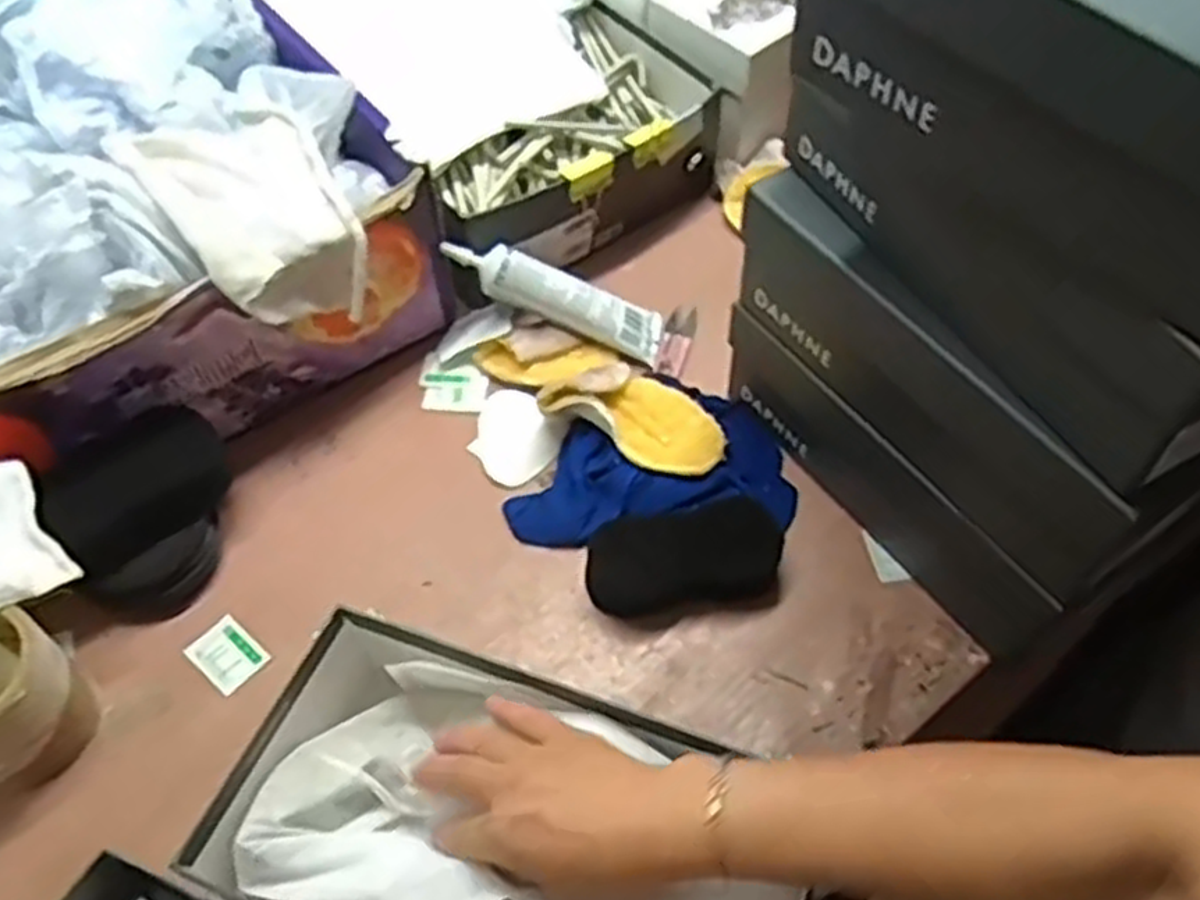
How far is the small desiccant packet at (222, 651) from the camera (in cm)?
63.4
